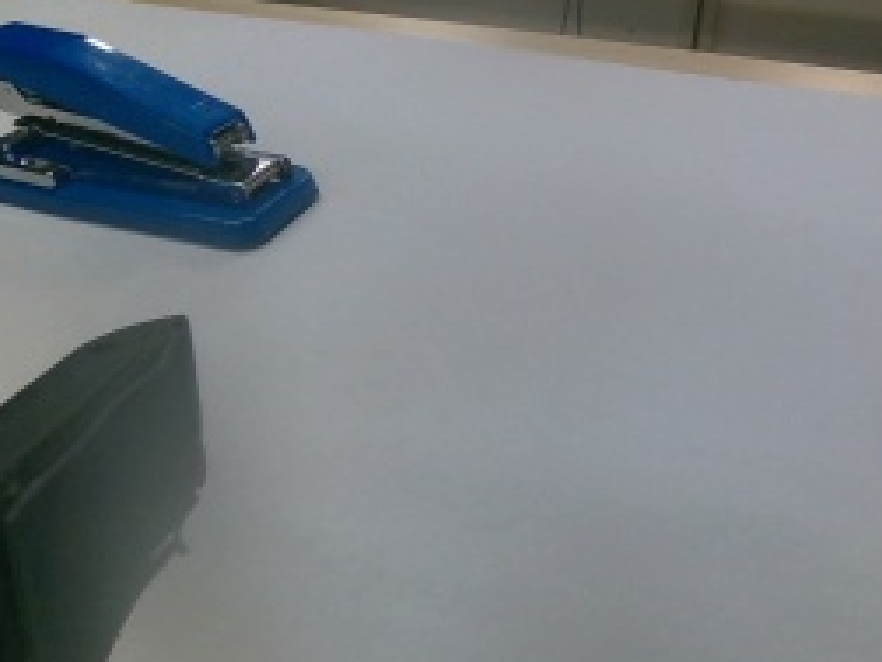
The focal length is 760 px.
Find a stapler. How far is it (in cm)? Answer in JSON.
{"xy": [127, 152], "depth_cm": 27.7}
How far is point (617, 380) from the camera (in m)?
0.211
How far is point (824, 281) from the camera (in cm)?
24.6
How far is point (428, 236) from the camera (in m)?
0.272
